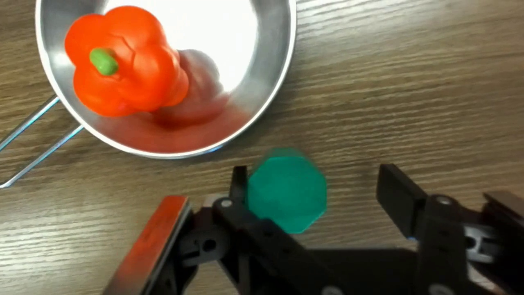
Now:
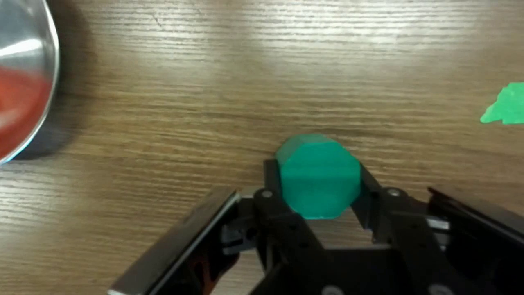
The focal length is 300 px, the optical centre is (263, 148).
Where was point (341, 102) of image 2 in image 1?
out of view
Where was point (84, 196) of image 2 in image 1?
hidden
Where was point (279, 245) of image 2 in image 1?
on the gripper
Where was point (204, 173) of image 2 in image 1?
[426, 109]
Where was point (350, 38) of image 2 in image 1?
out of view
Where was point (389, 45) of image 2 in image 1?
out of view
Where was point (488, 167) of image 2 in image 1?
out of view
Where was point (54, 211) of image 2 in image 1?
hidden
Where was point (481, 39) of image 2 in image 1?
out of view
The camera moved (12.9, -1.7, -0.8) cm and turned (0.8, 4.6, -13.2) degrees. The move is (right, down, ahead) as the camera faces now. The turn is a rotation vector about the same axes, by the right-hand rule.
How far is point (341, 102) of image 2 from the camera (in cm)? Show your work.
Same point in image 1: out of view, so can't triangulate
Estimated depth: about 19.8 cm
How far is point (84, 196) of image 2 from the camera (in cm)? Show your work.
Same point in image 1: hidden, so can't triangulate
Estimated depth: about 20.6 cm
